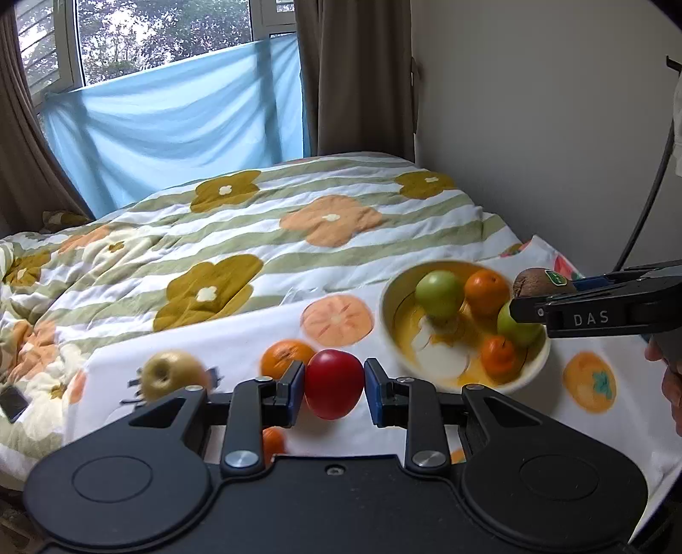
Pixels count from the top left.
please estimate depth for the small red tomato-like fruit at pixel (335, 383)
Around 13.7 centimeters.

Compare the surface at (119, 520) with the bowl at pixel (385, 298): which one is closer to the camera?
The surface at (119, 520).

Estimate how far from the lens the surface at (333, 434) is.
Around 26.7 centimeters.

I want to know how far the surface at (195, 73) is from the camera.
Around 107.2 centimeters.

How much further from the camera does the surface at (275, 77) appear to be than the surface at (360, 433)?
Around 95.6 centimeters.

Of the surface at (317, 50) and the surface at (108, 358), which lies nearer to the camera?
The surface at (108, 358).

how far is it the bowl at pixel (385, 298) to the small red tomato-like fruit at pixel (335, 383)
Around 22.0 centimeters.

